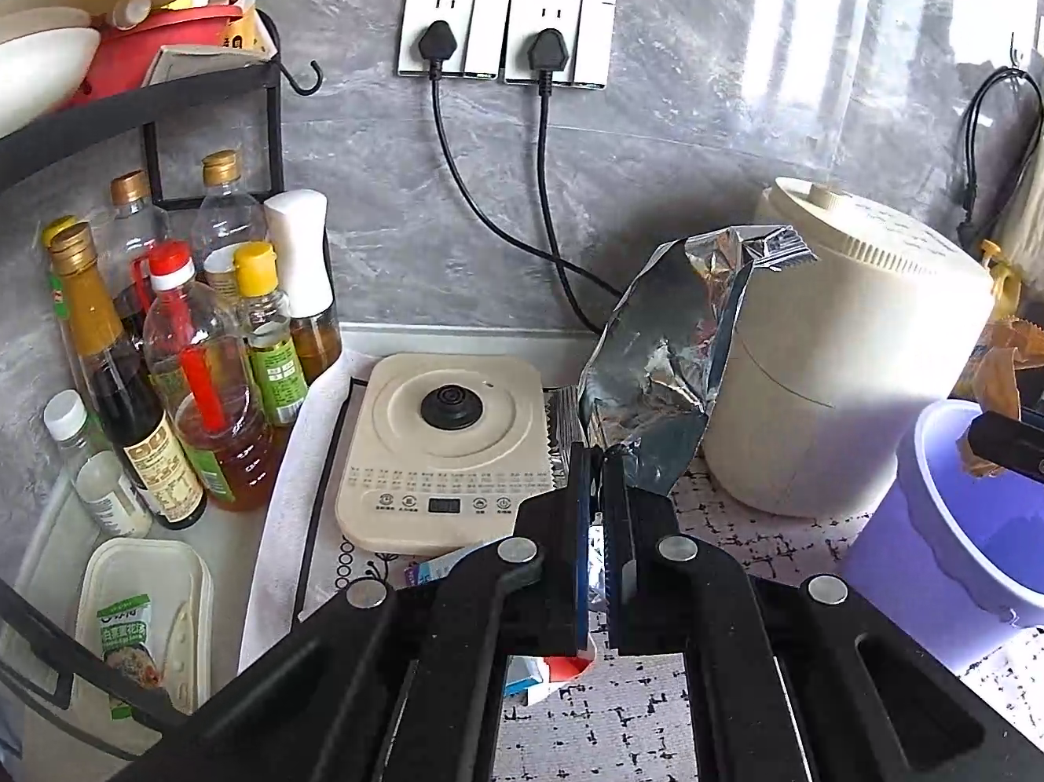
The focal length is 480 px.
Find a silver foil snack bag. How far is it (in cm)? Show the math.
Pixel: (650, 385)
Endpoints: (620, 299), (725, 364)
Size in pixels = sqrt((725 - 620)^2 + (364 - 299)^2) = 123 px
Real size: about 3.3 cm
Distance = focal length * real size / size in pixels = 480 * 3.3 / 123 = 12.9 cm
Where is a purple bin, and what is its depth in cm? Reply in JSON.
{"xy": [964, 559], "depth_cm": 17.5}
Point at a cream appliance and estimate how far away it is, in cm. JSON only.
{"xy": [448, 446], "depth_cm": 38.4}
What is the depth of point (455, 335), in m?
0.483
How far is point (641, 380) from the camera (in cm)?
12.8
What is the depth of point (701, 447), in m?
0.458
